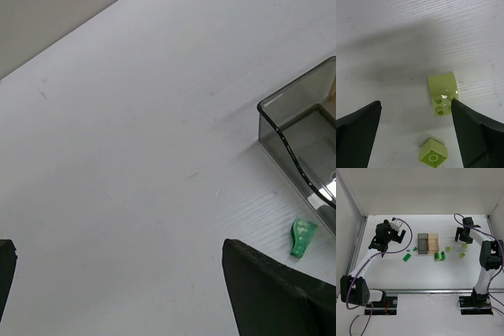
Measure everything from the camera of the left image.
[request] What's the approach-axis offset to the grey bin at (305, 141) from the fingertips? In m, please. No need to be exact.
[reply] 0.19m
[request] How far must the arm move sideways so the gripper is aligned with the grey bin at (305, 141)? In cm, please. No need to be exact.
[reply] Right: 18cm
